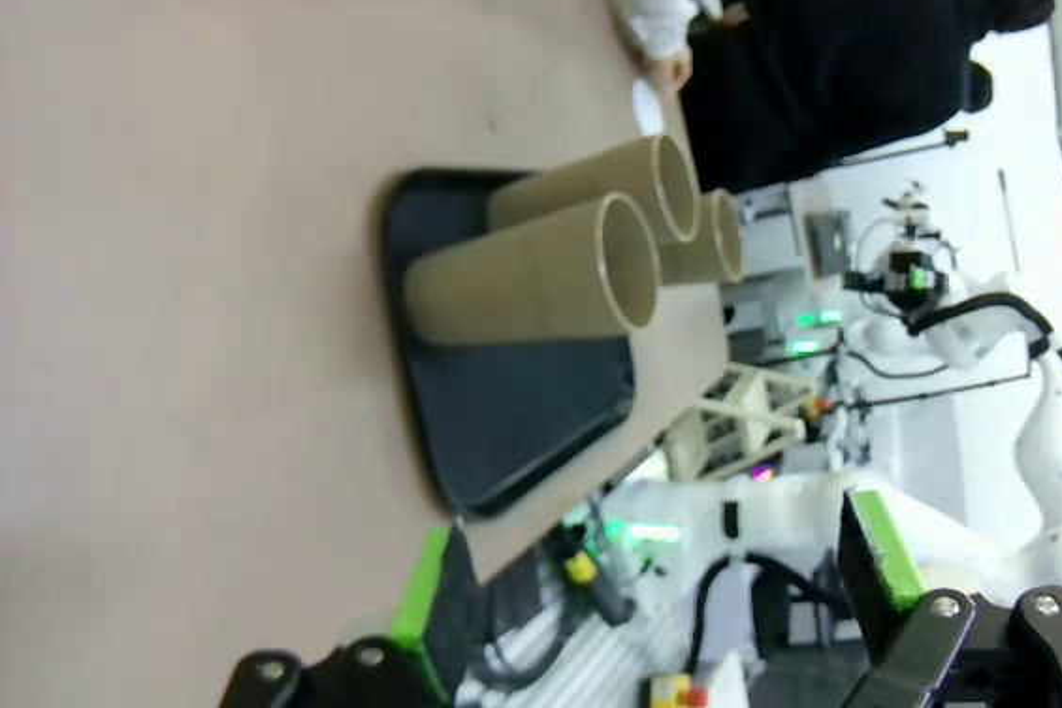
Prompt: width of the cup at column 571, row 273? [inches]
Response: approx. 2.9 in

